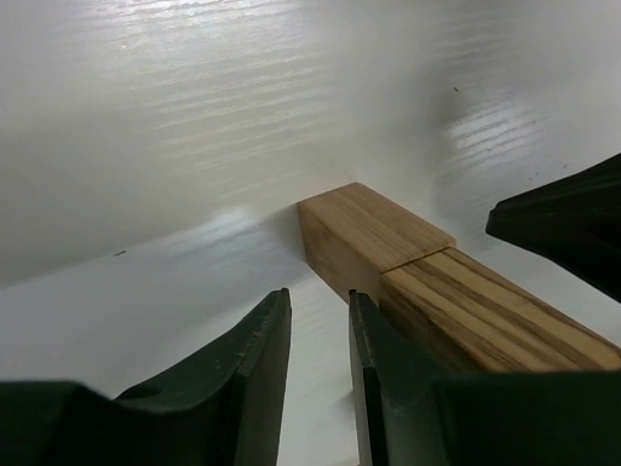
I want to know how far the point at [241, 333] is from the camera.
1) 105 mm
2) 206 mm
1
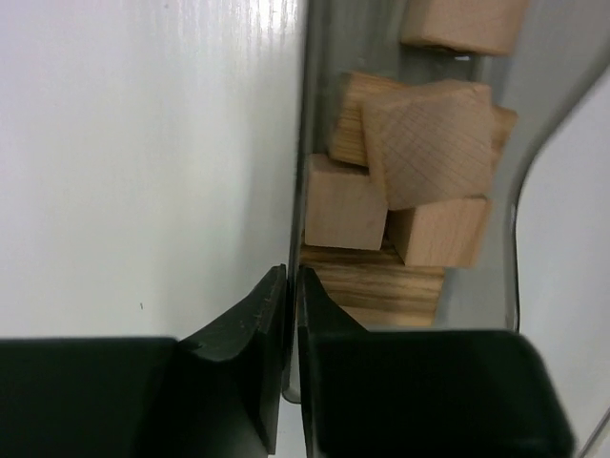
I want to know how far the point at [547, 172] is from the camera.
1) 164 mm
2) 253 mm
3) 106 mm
1
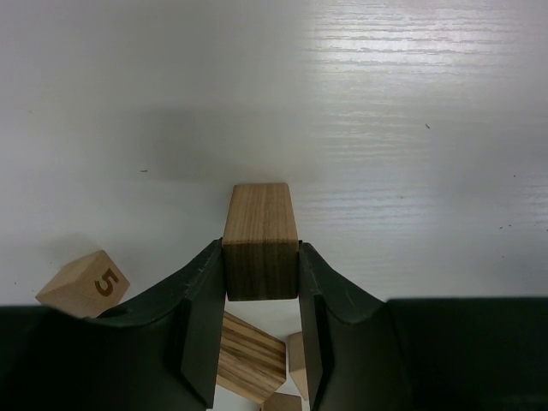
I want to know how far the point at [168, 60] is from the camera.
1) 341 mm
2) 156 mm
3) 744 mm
2
